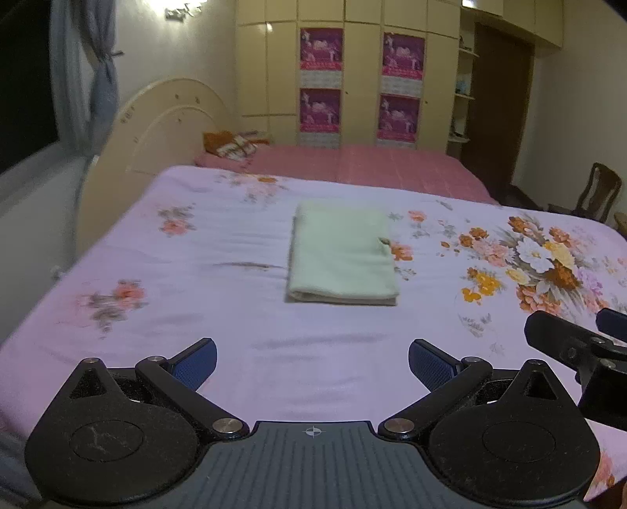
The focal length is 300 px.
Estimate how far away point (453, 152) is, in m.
2.915
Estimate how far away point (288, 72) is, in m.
2.193
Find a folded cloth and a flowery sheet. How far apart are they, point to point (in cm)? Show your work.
Folded cloth: pixel (341, 255), depth ~ 55.9 cm
Flowery sheet: pixel (540, 259), depth ~ 57.8 cm
Gap in the image plane ~ 51.5 cm
Depth gap = 57.8 - 55.9 = 1.9 cm
Straight-line distance = sqrt(gap in the image plane**2 + depth gap**2) = sqrt(51.5**2 + 1.9**2) = 51.5 cm
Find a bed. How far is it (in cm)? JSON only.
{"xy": [219, 243], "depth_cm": 58.6}
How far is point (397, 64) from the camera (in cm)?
207.7
